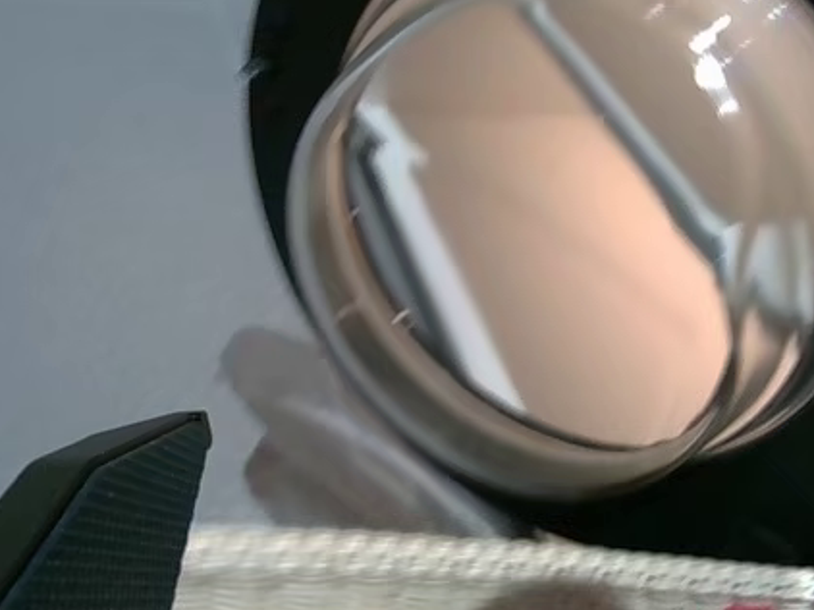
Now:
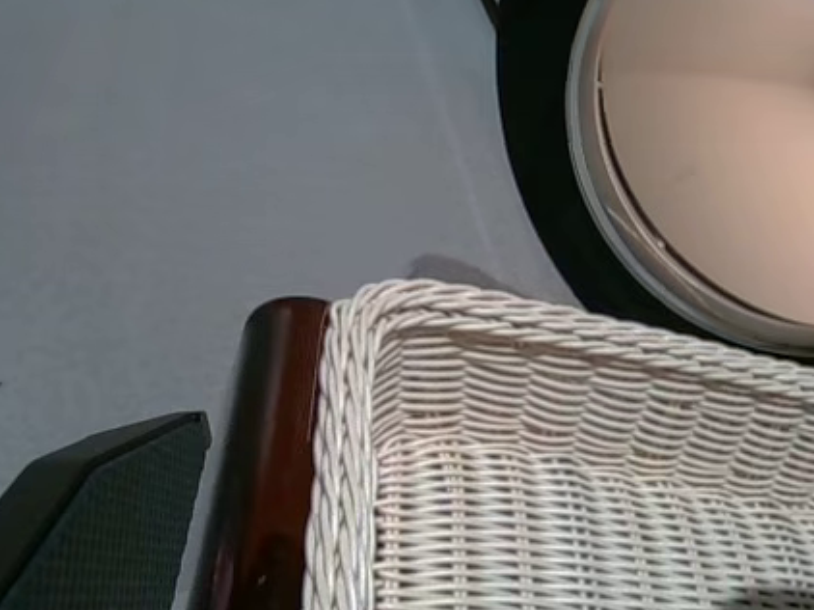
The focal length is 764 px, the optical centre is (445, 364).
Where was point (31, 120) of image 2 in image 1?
out of view
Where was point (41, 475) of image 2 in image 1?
on the gripper
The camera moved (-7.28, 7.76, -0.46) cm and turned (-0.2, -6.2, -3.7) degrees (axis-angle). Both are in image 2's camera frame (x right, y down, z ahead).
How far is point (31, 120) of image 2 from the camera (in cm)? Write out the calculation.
Same point in image 1: out of view, so can't triangulate
Depth by eye ≈ 83.5 cm
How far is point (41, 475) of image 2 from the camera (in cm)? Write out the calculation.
Same point in image 1: it moves with the camera, so can't triangulate
Depth by eye ≈ 8.5 cm
